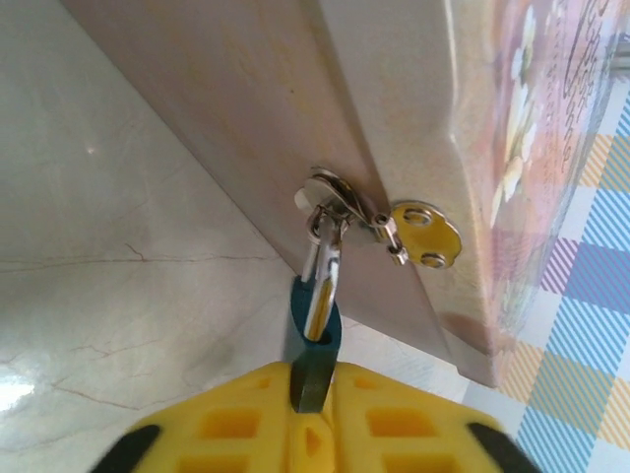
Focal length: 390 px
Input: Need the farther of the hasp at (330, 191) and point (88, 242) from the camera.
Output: That would be point (88, 242).
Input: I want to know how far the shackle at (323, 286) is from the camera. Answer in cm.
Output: Somewhere near 7.9 cm.
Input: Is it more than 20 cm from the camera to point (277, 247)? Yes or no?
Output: No
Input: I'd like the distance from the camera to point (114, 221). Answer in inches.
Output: That's 4.1 in.
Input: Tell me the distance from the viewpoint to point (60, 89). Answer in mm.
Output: 86 mm, roughly.
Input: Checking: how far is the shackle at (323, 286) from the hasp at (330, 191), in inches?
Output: Around 0.8 in, point to point.
